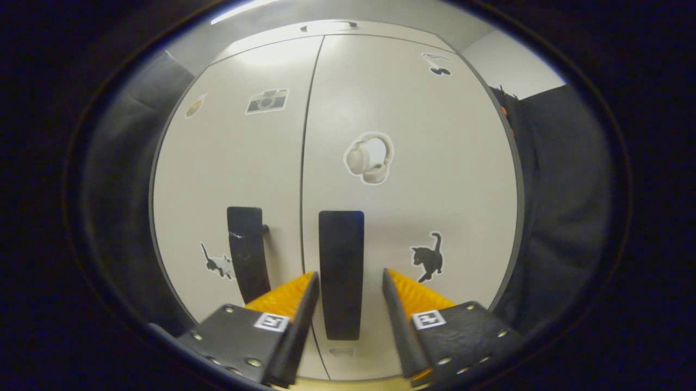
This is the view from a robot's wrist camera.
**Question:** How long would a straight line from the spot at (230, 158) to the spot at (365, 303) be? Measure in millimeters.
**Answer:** 233

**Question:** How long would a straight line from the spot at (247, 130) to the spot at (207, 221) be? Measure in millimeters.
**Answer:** 132

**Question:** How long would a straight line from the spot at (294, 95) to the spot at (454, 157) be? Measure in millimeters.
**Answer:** 200

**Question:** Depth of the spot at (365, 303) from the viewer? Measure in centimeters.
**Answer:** 15.3

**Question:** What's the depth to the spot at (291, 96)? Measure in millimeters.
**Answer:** 164

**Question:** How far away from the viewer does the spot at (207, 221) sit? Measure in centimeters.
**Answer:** 15.8

